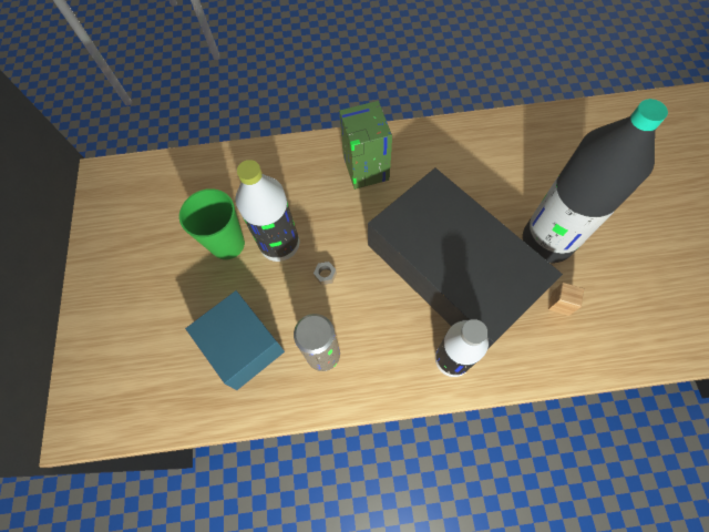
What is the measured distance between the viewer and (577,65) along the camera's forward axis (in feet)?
5.658

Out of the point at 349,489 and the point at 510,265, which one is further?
the point at 349,489

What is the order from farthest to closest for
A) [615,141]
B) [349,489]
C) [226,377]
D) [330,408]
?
[349,489]
[330,408]
[226,377]
[615,141]

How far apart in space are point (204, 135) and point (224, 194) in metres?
1.077

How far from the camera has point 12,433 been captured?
62.0 cm

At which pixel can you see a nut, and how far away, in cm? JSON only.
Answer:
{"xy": [320, 269], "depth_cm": 75.8}

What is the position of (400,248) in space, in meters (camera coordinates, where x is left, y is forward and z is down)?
(-0.069, 0.687, -0.026)

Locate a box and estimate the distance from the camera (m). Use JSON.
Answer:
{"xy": [459, 255], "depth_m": 0.680}

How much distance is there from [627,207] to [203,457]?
3.810ft

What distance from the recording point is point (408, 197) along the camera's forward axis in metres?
0.721

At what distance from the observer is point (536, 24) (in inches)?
71.41

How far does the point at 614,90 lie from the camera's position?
1.674 metres

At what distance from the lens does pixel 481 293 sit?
65.6cm

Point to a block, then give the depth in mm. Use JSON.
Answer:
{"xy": [566, 298], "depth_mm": 682}

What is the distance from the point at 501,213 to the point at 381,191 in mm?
212

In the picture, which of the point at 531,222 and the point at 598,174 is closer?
the point at 598,174

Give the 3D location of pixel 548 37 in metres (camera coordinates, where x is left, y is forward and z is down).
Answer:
(-0.758, 1.786, -0.892)

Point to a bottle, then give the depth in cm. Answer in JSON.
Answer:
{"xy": [266, 212], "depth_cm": 63.2}

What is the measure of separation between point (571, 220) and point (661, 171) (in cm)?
32.7

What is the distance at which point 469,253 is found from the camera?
0.680m

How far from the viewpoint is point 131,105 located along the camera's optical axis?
1722 mm
